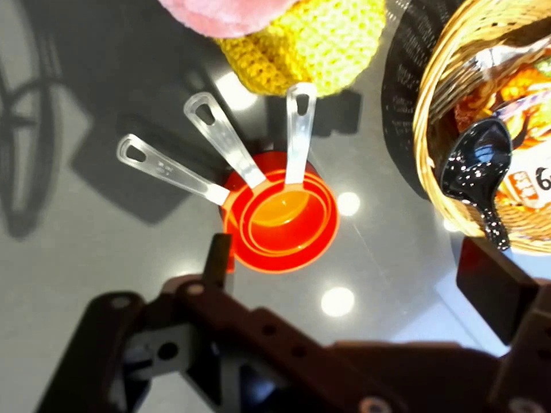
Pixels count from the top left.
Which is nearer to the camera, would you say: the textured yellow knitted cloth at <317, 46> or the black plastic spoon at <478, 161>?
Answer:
The textured yellow knitted cloth is closer.
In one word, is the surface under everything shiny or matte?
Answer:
Shiny
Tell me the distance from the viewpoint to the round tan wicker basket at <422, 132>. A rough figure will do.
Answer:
Estimated at 279 millimetres.
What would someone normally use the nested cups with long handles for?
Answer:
They are used to measure out ingredients when cooking or baking.
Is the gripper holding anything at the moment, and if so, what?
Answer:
No, it looks empty
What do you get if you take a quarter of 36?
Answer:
Nine
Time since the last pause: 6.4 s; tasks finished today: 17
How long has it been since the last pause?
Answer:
6.4 seconds
